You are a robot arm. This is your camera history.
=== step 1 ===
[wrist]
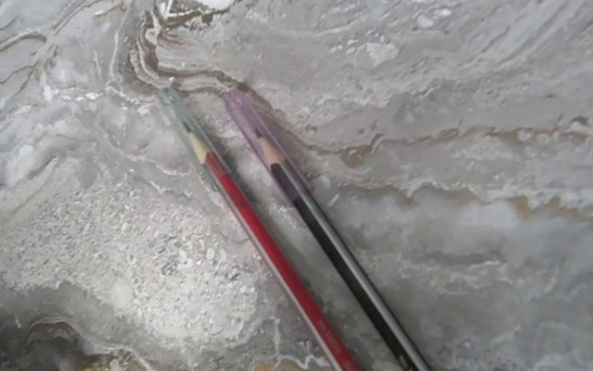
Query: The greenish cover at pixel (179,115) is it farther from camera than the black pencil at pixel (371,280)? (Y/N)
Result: Y
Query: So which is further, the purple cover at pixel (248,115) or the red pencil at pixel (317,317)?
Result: the purple cover
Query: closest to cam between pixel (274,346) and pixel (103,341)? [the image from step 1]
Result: pixel (274,346)
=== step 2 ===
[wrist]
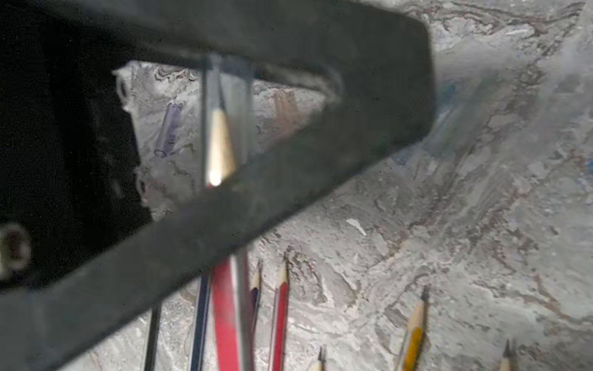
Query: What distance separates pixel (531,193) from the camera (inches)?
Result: 7.3 inches
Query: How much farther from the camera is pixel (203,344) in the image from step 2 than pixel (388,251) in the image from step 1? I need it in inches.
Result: 4.2 inches
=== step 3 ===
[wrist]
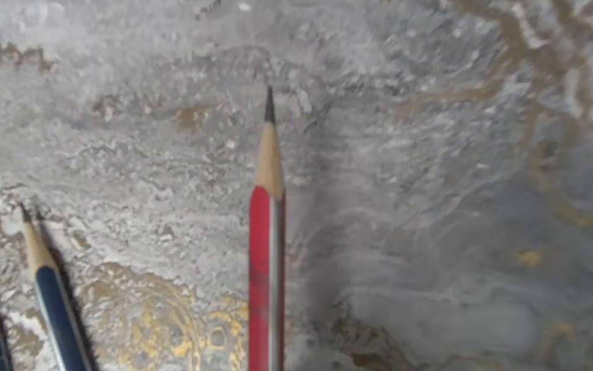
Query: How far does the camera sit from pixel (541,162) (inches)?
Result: 3.5 inches
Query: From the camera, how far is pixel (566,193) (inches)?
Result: 3.4 inches
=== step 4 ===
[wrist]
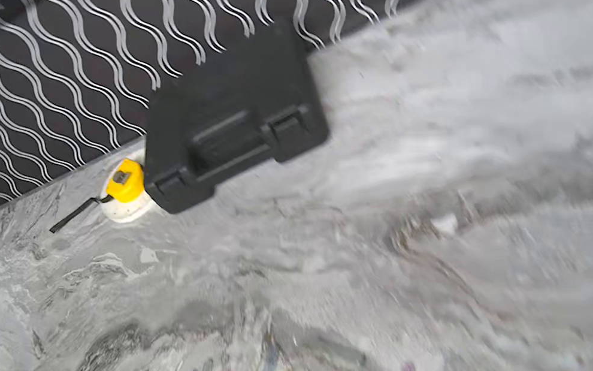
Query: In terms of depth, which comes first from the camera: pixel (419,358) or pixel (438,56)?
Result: pixel (419,358)
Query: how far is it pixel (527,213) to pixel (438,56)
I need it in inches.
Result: 9.0 inches
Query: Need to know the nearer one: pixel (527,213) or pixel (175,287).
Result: pixel (527,213)
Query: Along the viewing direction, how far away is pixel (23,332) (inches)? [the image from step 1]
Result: 7.2 inches
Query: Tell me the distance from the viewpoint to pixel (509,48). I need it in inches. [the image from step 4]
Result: 18.7 inches
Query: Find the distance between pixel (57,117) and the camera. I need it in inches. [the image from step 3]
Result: 4.4 inches
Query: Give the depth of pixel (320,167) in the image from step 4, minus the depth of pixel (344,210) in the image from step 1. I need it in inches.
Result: 13.8 inches
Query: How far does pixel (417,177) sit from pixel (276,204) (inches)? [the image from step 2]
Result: 6.7 inches
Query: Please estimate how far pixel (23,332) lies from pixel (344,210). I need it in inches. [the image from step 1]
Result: 6.5 inches
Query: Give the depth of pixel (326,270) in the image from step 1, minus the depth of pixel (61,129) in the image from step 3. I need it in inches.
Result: 1.0 inches
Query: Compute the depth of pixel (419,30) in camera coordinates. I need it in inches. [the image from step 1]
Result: 5.6 inches
